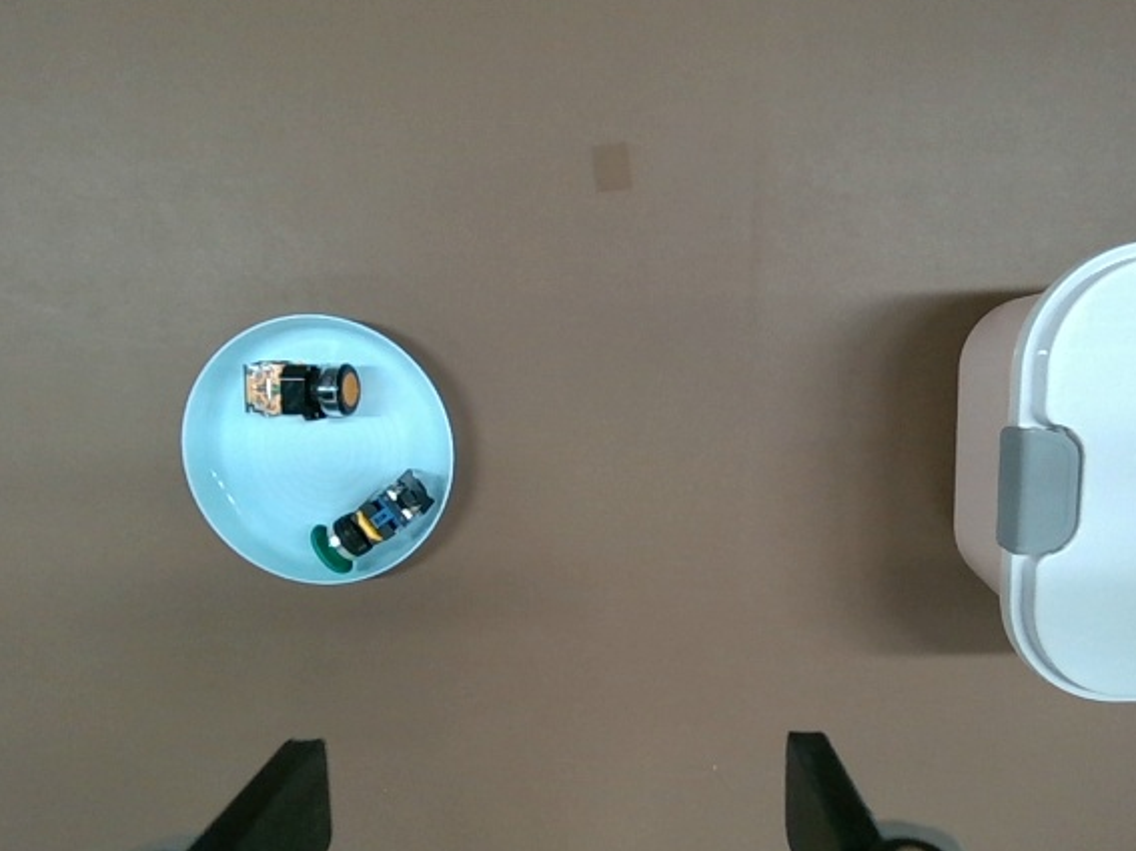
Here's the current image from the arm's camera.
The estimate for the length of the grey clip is 0.065 metres.
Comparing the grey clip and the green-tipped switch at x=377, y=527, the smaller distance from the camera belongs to the grey clip.
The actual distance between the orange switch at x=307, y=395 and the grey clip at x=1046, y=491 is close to 0.434 metres.
